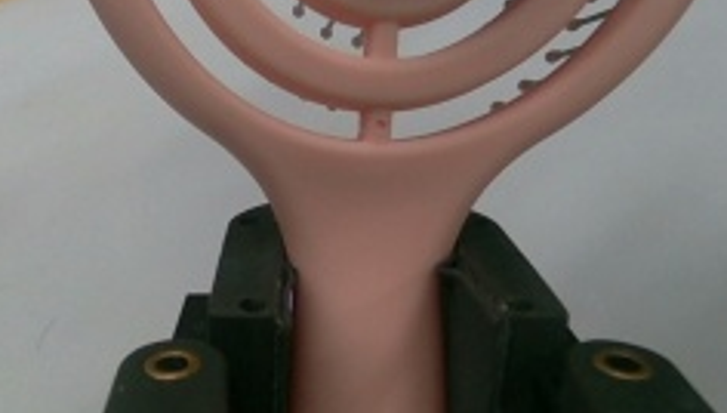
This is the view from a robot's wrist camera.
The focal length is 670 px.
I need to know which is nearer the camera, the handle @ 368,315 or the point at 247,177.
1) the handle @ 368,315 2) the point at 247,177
1

